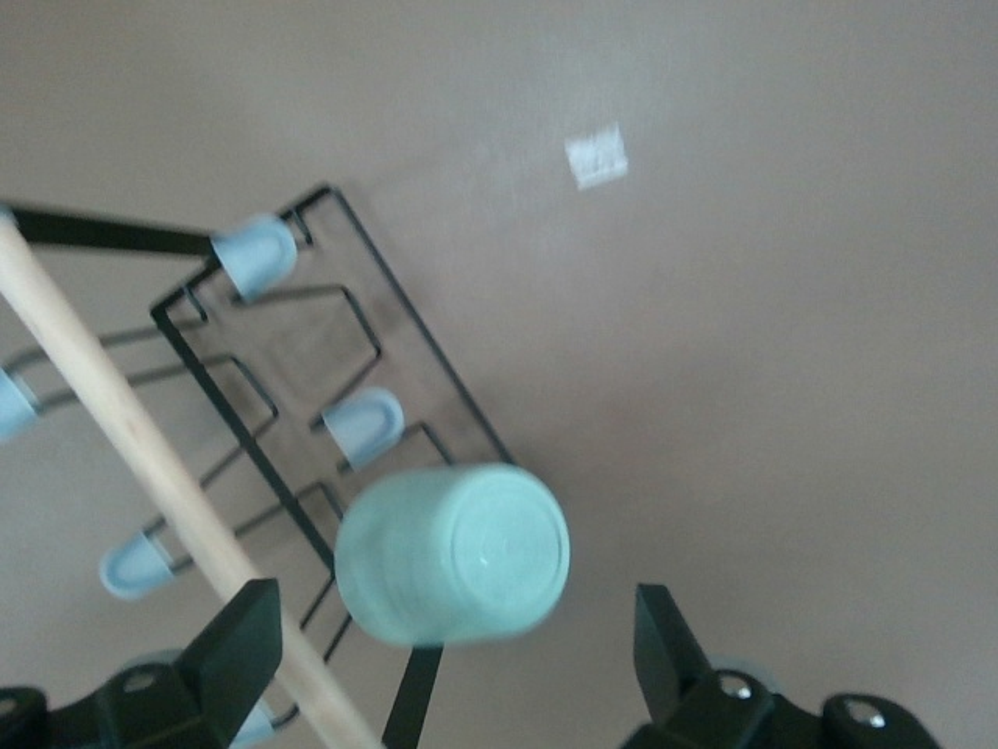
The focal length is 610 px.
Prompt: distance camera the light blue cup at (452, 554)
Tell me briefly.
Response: The light blue cup at (452, 554) is at a depth of 0.209 m.

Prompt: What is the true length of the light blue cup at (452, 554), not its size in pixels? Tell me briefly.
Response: At full length, the light blue cup at (452, 554) measures close to 0.090 m.

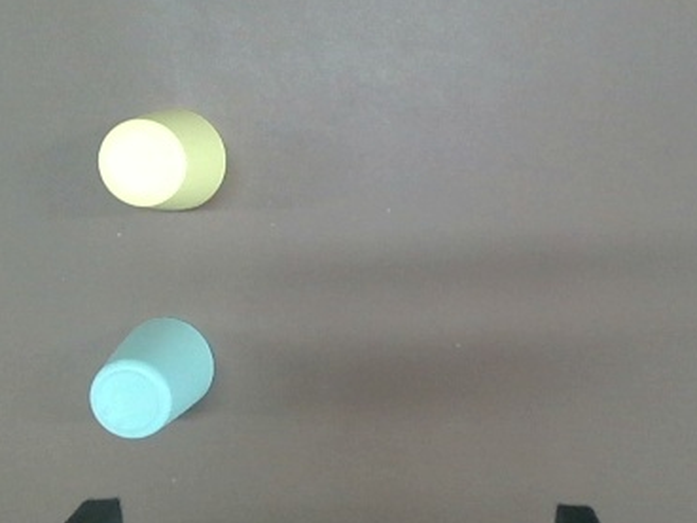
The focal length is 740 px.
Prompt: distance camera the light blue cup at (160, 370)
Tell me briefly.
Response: The light blue cup at (160, 370) is at a depth of 0.499 m.

